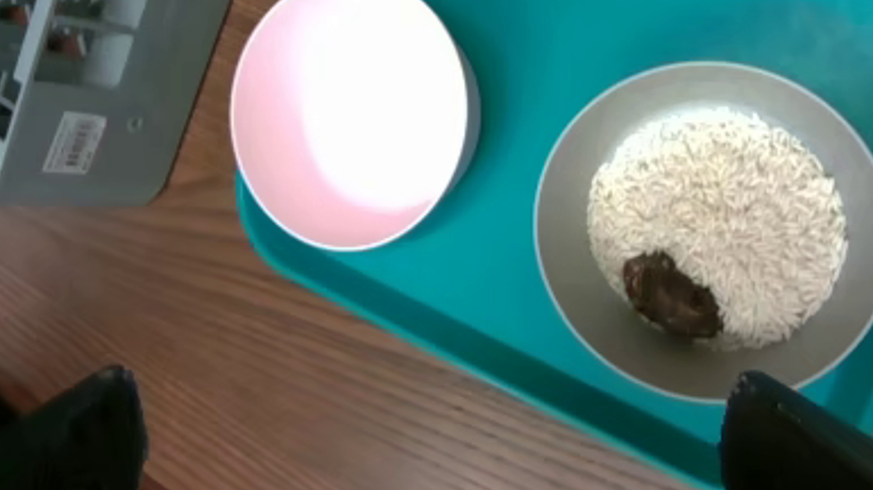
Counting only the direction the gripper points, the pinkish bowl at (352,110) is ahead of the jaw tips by 0.260 m.
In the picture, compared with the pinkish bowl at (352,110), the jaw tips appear lower.
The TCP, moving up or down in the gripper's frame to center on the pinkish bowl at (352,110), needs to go 0.064 m down.
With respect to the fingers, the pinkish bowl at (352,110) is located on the left.
